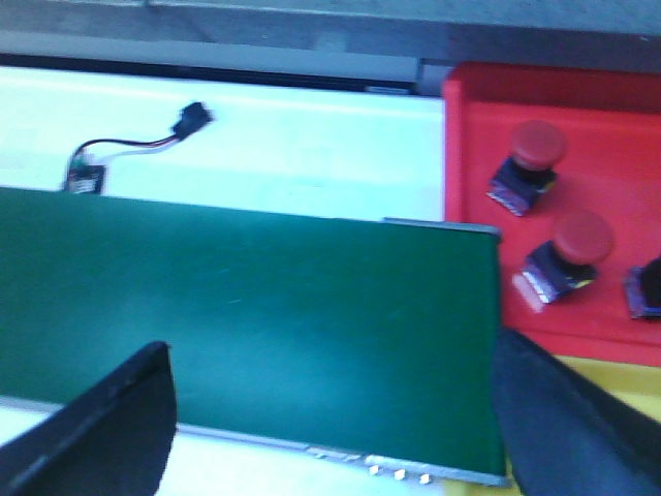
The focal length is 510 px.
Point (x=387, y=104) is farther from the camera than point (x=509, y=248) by 7 cm.
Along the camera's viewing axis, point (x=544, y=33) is 38 cm out.
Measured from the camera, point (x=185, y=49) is 48 cm away.
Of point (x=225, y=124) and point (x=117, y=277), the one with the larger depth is point (x=225, y=124).
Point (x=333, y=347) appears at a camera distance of 31 cm.
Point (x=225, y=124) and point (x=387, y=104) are 15 cm apart.
